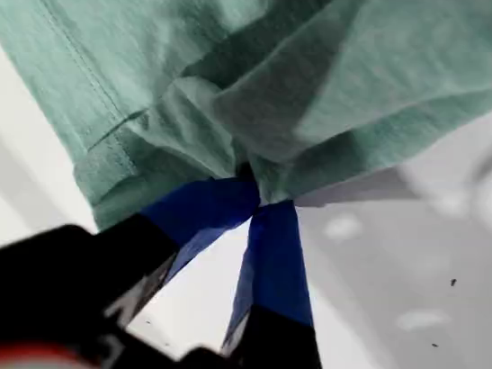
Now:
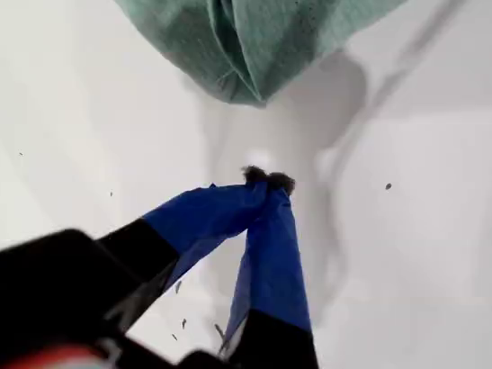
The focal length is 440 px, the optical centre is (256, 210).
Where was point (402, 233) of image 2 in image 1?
out of view
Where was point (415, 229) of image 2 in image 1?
out of view
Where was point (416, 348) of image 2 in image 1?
out of view
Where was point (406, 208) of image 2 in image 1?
out of view
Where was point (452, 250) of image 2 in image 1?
out of view
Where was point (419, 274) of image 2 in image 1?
out of view
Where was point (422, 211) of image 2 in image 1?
out of view
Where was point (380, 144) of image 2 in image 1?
out of view
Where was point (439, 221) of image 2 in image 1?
out of view
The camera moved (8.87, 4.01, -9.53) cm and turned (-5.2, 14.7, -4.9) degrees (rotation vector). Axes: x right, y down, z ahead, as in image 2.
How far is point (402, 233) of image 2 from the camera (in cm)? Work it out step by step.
Match in image 1: out of view, so can't triangulate
Depth by eye ≈ 20.2 cm
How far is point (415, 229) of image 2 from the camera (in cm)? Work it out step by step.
Match in image 1: out of view, so can't triangulate
Depth by eye ≈ 19.8 cm
